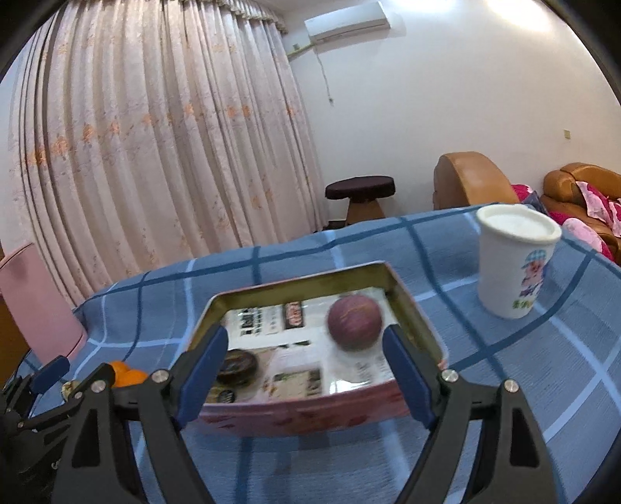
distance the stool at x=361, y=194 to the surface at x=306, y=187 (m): 0.591
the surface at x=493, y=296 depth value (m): 0.181
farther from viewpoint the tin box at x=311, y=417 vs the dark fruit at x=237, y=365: dark fruit
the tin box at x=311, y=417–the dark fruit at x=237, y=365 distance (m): 0.081
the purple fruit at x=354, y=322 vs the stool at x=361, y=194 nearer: purple fruit
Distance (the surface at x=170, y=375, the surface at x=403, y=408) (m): 0.142
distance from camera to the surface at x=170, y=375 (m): 0.069
